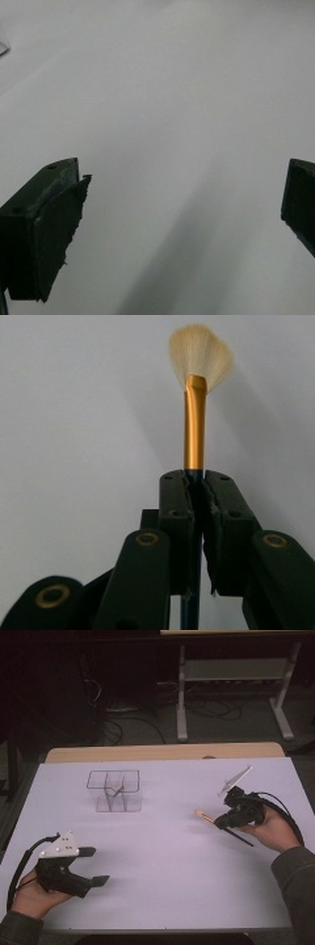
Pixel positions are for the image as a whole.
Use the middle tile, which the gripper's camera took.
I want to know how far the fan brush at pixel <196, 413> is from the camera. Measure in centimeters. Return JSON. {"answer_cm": 8.9}
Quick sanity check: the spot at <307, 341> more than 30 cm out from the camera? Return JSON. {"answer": false}
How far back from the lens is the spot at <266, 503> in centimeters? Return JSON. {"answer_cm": 14.0}
